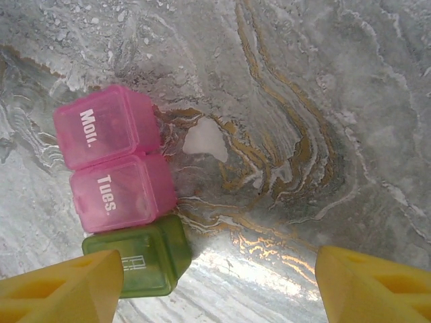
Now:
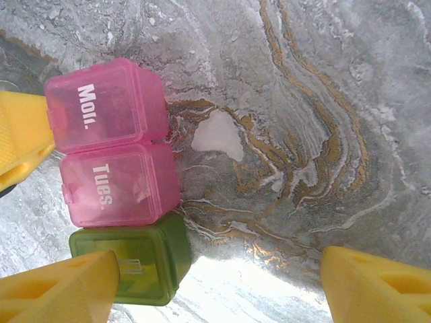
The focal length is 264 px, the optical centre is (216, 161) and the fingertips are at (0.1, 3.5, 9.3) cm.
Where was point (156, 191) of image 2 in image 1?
[152, 194]
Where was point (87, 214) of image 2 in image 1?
[95, 221]
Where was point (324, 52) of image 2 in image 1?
[293, 65]
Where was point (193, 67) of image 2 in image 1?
[182, 80]
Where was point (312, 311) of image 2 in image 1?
[292, 294]
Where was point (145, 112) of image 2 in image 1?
[137, 128]
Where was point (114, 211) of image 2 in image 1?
[118, 215]
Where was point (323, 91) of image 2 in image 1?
[294, 98]
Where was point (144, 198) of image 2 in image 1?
[142, 202]
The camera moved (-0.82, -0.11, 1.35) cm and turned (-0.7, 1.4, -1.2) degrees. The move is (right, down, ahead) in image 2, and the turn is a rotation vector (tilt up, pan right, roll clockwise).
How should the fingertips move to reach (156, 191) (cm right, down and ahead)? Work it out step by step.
Match in image 1: (152, 194)
Lens distortion: too large to triangulate
Depth ≈ 9.0 cm
Right of the camera = (x − centre x) × depth ÷ focal length = (156 − 216) × 9.0 ÷ 264 = -2.0 cm
Down from the camera = (y − centre y) × depth ÷ focal length = (191 − 161) × 9.0 ÷ 264 = 1.0 cm
From the fingertips = (right, down, depth) − fingertips = (-2.0, 1.0, 9.0) − (0.1, 3.5, 9.3) = (-2.1, -2.5, -0.3) cm
Between the fingers? no
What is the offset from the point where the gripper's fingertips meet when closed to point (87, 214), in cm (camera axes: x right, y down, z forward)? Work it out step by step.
Match in image 1: (95, 221)
Lens distortion: small
Corrected for the turn = (95, 221) rotated by (0.7, -1.4, 1.2) degrees = (86, 216)
Parallax in y = 216 − 214 = 2 px, too small to triangulate
Depth ≈ 9.8 cm
Right of the camera = (x − centre x) × depth ÷ focal length = (87 − 216) × 9.8 ÷ 264 = -4.8 cm
Down from the camera = (y − centre y) × depth ÷ focal length = (214 − 161) × 9.8 ÷ 264 = 2.0 cm
From the fingertips = (right, down, depth) − fingertips = (-4.8, 2.0, 9.8) − (0.1, 3.5, 9.3) = (-4.9, -1.5, 0.5) cm
Between the fingers? maybe
